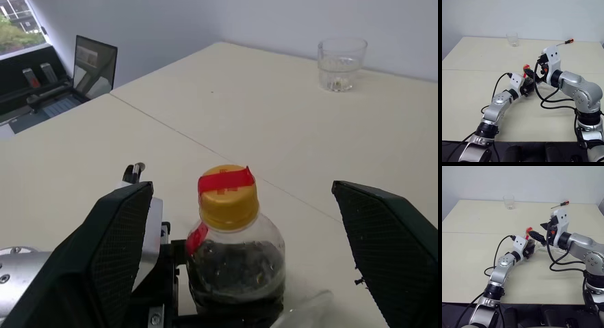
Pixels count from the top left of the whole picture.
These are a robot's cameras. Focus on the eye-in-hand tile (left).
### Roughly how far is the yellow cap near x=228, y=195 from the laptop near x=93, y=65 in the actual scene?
41.5 in.

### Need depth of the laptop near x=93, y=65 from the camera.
39.1 in.

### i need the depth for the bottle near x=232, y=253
5.5 in.

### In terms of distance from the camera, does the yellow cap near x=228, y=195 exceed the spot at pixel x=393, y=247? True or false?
True.

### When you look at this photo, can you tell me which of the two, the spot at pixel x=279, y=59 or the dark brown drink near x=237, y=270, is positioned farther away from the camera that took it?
The spot at pixel x=279, y=59.

